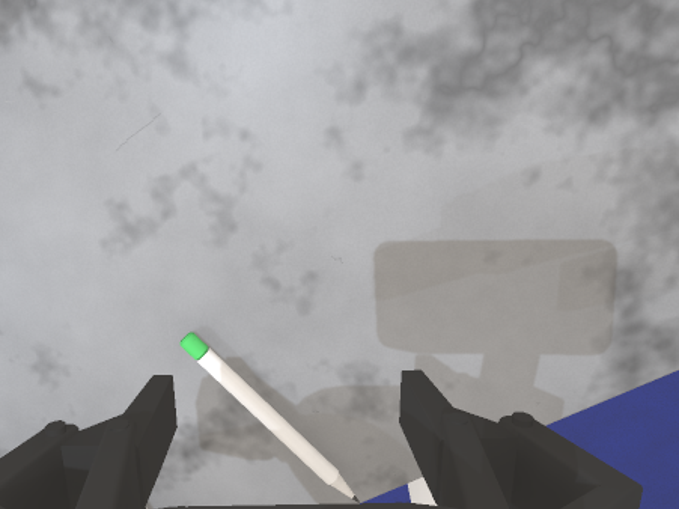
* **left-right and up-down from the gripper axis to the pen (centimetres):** left 0.9, then down 3.4
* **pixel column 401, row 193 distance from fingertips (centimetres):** 8.7
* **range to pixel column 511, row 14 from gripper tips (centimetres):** 14.5
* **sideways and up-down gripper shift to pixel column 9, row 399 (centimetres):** left 13.0, then down 3.9
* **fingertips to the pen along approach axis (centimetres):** 5.0
